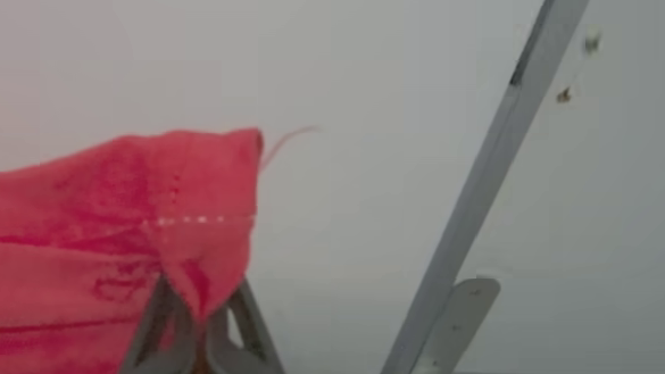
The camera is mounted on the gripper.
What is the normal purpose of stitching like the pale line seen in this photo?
Stitching is normally used to hold layers or folds of fabric together.

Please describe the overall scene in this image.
A gripper at the bottom of the view holds a folded red cloth with a visible line of pale stitching and a loose thread. Behind it is a plain, light grey surface. On the right, a grey bar runs diagonally, with a rounded grey piece beside its lower part and two small marks or fittings near its upper part.

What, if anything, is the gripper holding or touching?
The gripper is holding a piece of red fabric between its dark jaws.

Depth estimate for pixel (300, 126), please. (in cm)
35.3

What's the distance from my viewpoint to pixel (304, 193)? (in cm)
38.6

